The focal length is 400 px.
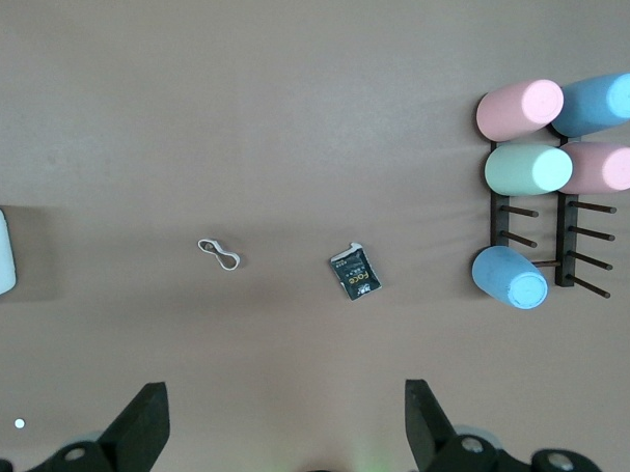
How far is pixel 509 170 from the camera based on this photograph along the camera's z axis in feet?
1.872

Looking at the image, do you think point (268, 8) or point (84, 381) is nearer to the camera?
point (268, 8)

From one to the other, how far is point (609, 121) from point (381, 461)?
654 millimetres

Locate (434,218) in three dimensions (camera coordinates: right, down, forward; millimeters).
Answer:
(190, -28, 640)

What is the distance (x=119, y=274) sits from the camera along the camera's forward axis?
65.9 cm

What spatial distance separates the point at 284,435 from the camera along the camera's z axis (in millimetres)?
715

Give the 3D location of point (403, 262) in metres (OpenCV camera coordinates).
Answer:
(0.143, 0.044, 0.653)

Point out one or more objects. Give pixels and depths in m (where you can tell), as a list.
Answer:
- beige rubber band (219, 254)
- black packet (355, 275): 0.646 m

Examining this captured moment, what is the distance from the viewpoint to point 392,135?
0.616 meters

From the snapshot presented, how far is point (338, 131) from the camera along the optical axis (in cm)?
61.5

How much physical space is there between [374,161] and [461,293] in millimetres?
261

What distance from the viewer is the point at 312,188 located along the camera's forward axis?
63.2 cm

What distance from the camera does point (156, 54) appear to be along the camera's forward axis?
1.951 ft

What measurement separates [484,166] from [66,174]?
65.3 centimetres

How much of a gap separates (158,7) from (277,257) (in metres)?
0.410

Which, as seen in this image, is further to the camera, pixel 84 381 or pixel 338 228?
pixel 84 381

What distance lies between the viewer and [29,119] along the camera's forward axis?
0.613 metres

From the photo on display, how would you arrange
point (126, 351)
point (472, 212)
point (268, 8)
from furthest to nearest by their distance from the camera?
point (126, 351)
point (472, 212)
point (268, 8)
